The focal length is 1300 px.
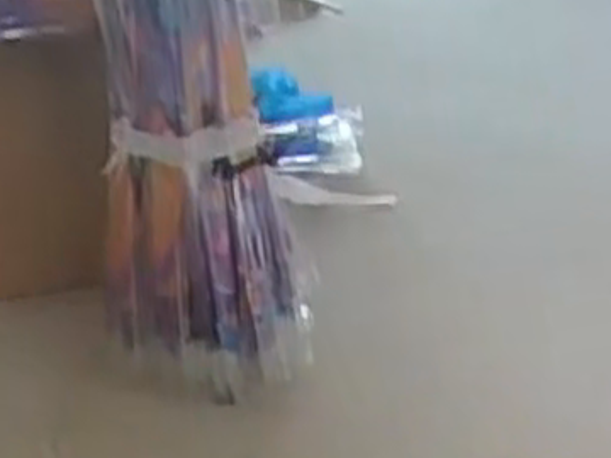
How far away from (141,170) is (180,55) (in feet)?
0.550

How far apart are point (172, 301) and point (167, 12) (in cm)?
38.8

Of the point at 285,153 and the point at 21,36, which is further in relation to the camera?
the point at 285,153

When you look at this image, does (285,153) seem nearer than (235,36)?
No

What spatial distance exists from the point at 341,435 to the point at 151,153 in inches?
18.47

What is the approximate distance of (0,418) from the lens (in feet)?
5.862

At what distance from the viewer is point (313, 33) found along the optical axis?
102.73 inches

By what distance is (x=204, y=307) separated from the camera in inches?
70.43

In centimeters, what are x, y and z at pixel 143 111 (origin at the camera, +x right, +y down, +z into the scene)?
(-21.2, -15.5, 175.2)

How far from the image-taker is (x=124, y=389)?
6.043ft

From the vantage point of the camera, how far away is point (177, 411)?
71.55 inches

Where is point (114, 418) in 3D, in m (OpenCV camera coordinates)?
(-0.261, 0.260, 1.802)

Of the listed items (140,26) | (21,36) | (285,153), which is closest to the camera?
(140,26)

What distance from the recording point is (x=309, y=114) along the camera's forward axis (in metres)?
2.616

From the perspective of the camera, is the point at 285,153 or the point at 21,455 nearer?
the point at 21,455

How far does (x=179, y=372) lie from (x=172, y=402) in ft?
0.146

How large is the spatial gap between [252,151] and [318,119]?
0.766m

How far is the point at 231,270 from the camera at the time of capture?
5.800ft

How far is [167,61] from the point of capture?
172.2cm

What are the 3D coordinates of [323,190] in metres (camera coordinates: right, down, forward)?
(0.033, -0.070, 2.395)

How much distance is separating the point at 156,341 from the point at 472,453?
19.36 inches

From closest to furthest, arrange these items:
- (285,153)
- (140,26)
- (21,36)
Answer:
1. (140,26)
2. (21,36)
3. (285,153)

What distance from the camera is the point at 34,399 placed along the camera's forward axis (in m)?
1.809
